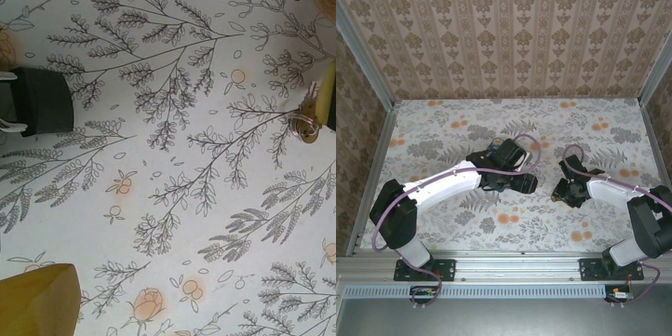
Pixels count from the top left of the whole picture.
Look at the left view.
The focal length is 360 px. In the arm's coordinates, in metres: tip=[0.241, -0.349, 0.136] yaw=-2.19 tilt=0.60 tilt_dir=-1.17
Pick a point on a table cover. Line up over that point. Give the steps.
Table cover: at (199, 201)
Going straight down, the gripper lands at: (139, 216)
Error right in the image ≈ 0.036 m
Error up in the image ≈ 0.007 m
Image right, in the arm's axes = (cos(yaw), sin(yaw)) = (cos(-2.19), sin(-2.19)) = (-0.580, -0.814)
Image up, in the arm's axes = (-sin(yaw), cos(yaw)) = (0.814, -0.580)
Move = error right × image right + error up × image up = 0.036 × (-0.580, -0.814) + 0.007 × (0.814, -0.580) = (-0.015, -0.033) m
Target = tip + move = (0.241, -0.349) + (-0.015, -0.033) = (0.226, -0.382) m
Length of the move = √((-0.015)² + (-0.033)²) = 0.036 m
Lined up already (within 0.02 m)? 0.036 ≥ 0.02, so no
